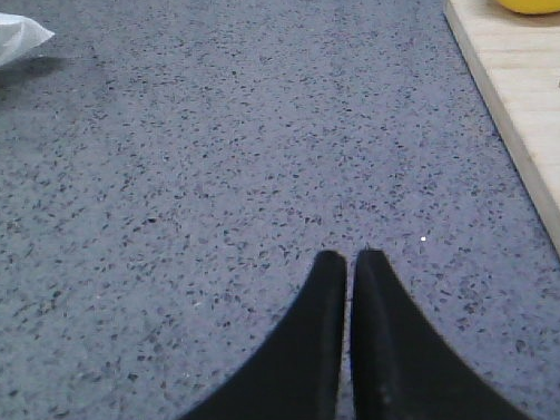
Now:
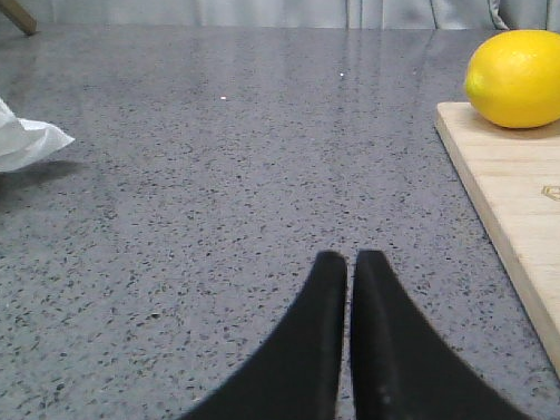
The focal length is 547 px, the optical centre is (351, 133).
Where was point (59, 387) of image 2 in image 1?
[56, 293]
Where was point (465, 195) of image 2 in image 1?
[475, 89]
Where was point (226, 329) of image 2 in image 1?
[226, 232]
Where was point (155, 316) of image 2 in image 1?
[151, 221]
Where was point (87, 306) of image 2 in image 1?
[80, 212]
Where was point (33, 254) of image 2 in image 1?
[22, 158]
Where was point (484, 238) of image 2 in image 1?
[494, 135]
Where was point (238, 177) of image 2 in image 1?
[233, 73]
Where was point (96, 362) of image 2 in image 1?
[92, 268]
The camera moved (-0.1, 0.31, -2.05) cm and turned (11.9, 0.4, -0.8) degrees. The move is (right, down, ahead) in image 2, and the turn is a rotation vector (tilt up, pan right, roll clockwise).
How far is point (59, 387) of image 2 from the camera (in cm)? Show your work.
Match in image 1: (56, 293)
Lens distortion: small
Without the rotation = (56, 293) rotated by (-11.9, -0.4, 0.8) degrees = (21, 423)
Parallax in x = 21 - 59 = -38 px
Pixels from centre = 21 - 351 = -330 px
Depth = (focal length * move right - pixels from centre * move ahead) / parallax = (547 * (-0.1) - (-330) * (-2.05)) / (-38) = (-54.7 - 676.5) / (-38) = -731.2 / (-38) = 19.2 cm
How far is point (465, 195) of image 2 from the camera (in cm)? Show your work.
Match in image 1: (475, 89)
Lens distortion: small
Without the rotation = (475, 89) rotated by (-11.9, -0.4, 0.8) degrees = (471, 205)
Parallax in y = 205 - 195 = 10 px
Pixels from centre = 205 - 133 = 72 px
Depth = (focal length * move down - pixels from centre * move ahead) / parallax = (547 * 0.31 - 72 * (-2.05)) / 10 = (169.57 - (-147.6)) / 10 = 317.17 / 10 = 31.7 cm
